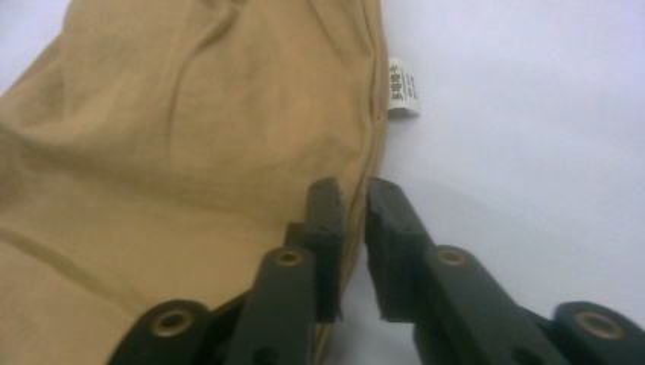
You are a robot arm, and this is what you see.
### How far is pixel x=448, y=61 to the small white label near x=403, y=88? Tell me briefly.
The small white label near x=403, y=88 lies at a distance from pixel x=448, y=61 of about 0.031 meters.

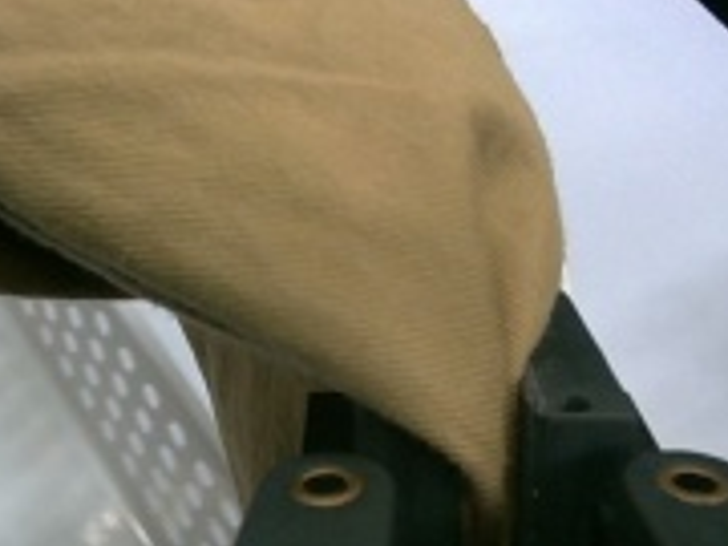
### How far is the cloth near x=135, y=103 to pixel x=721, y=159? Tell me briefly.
Pixel x=721, y=159 lies at a distance from the cloth near x=135, y=103 of about 0.564 meters.

